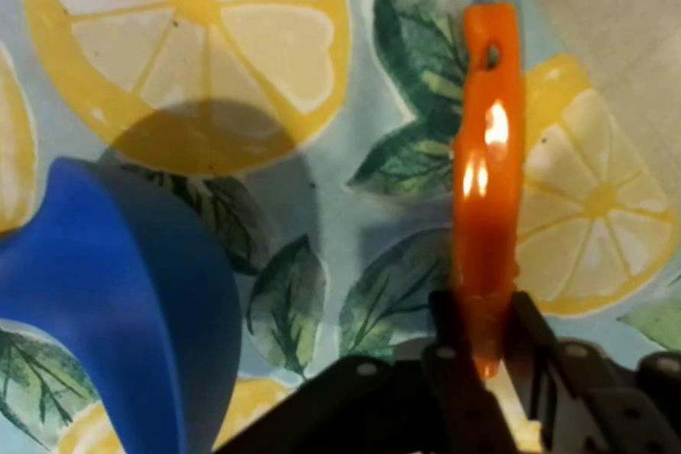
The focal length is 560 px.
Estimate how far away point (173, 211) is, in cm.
12.1
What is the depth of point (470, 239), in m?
0.15
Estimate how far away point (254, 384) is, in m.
0.18
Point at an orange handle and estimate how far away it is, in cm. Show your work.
Location: (488, 159)
Opposite edges: (453, 188), (521, 190)
Span in pixels = sqrt((521 - 453)^2 + (190 - 188)^2) = 68 px
Actual span: about 1.8 cm
Depth = focal length * actual span / span in pixels = 560 * 1.8 / 68 = 14.8 cm
